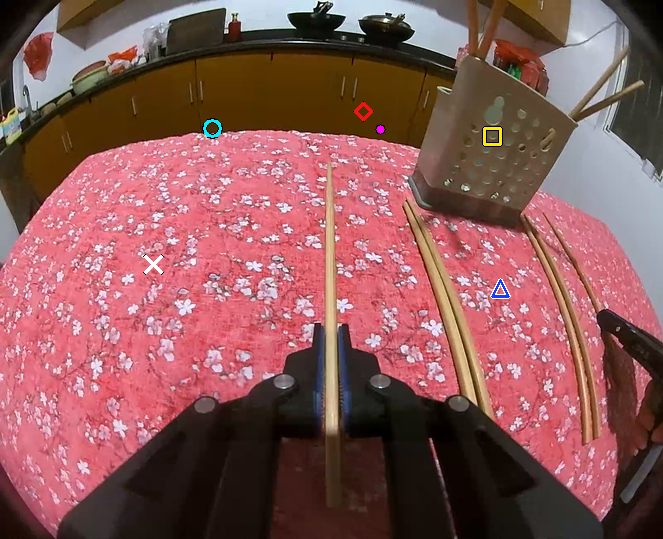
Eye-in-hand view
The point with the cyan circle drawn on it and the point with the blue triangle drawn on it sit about 1.43 metres from each other.
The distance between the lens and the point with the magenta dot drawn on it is 1.21 metres.
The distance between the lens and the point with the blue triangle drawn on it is 0.17 metres.
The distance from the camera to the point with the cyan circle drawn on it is 1.10 metres.
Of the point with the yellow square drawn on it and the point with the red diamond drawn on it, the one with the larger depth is the point with the red diamond drawn on it.
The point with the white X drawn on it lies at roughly 0.15 metres from the camera.
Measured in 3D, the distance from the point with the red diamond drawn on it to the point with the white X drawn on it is 1.31 metres.
